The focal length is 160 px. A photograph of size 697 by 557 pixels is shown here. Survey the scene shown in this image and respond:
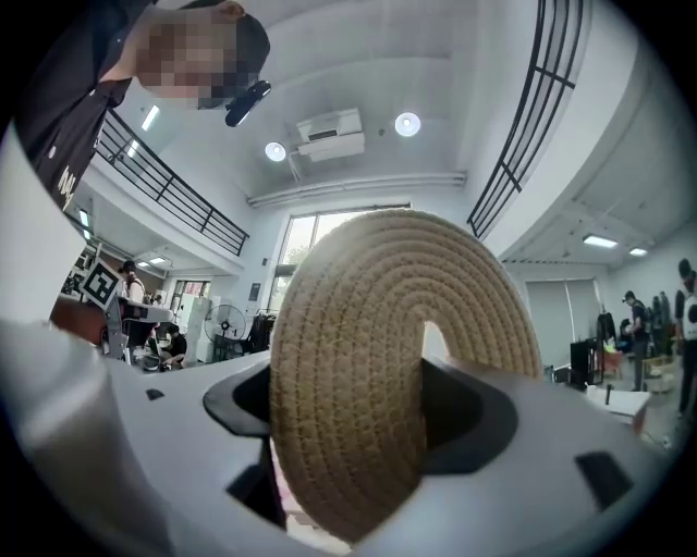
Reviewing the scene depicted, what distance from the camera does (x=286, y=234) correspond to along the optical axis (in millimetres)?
4445

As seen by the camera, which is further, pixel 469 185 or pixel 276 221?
pixel 276 221

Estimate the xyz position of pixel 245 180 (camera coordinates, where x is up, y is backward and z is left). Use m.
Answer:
(2.857, -4.050, 3.326)

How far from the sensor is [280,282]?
394.7cm

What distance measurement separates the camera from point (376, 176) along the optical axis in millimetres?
3619

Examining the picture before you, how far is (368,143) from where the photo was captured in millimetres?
3595

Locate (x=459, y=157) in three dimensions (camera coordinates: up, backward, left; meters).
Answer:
(2.622, -2.862, -2.321)

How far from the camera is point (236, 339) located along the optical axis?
2940 millimetres

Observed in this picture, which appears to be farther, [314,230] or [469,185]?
[314,230]

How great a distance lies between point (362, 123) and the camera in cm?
314.9

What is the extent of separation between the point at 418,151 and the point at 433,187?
1121mm

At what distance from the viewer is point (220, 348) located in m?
2.93

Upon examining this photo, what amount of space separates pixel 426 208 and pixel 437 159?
1717mm

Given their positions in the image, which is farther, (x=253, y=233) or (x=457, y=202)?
(x=253, y=233)

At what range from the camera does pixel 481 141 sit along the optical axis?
2183mm

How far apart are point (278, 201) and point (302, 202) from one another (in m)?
0.72

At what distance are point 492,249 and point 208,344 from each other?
19.453 feet

